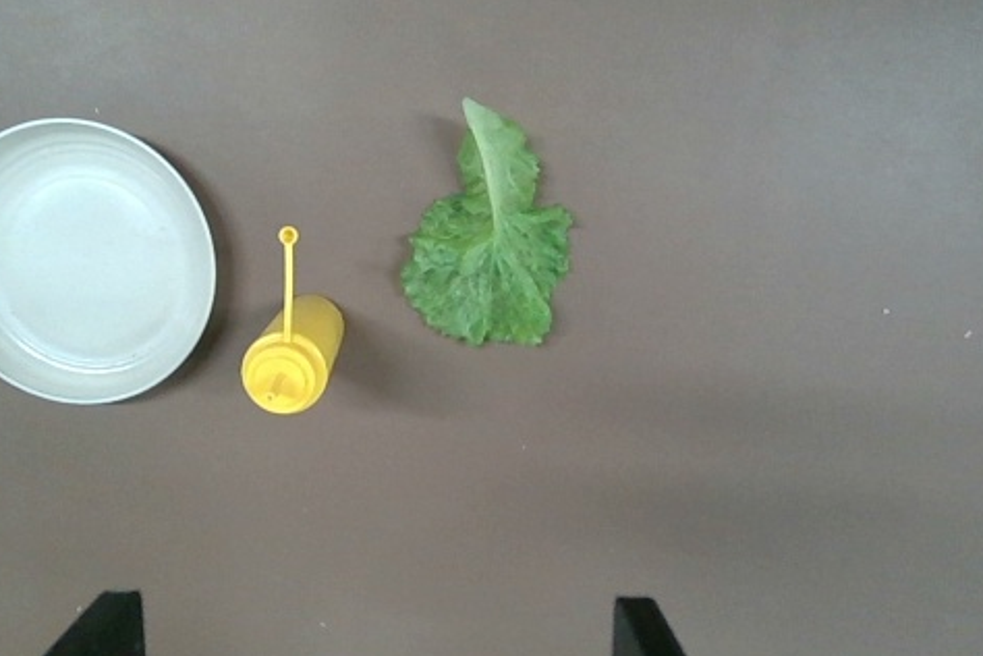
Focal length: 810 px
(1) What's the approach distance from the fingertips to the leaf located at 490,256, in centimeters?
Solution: 40.2 centimeters
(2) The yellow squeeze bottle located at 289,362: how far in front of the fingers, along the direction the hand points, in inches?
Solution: 10.9 inches
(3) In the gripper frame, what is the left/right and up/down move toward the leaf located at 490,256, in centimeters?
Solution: right by 5.0 centimeters, up by 6.0 centimeters
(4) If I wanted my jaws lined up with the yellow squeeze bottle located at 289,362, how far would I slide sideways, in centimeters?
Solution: left by 6.8 centimeters
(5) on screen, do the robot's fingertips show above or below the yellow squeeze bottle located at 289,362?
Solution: below
